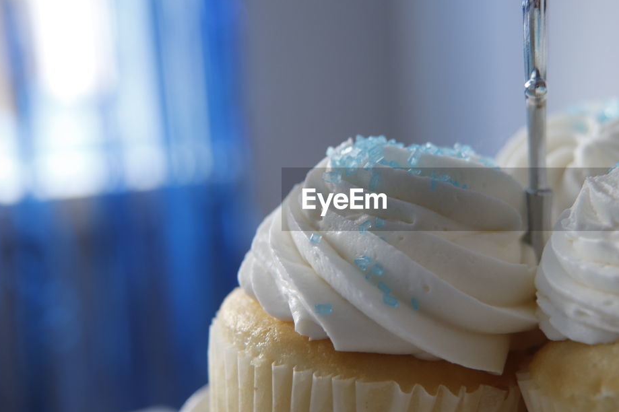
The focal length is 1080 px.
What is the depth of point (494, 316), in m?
0.226
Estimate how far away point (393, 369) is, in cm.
22.7
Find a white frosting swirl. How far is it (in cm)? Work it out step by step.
Pixel: (414, 261)
Endpoints: (246, 258), (533, 266)
Apparent size = sqrt((533 - 246)**2 + (266 - 258)**2) = 287 px
Physical size ~ 6.1 cm
Depth = focal length * physical size / apparent size = 1080 * 6.1 / 287 = 23.0 cm
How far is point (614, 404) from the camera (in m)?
0.212
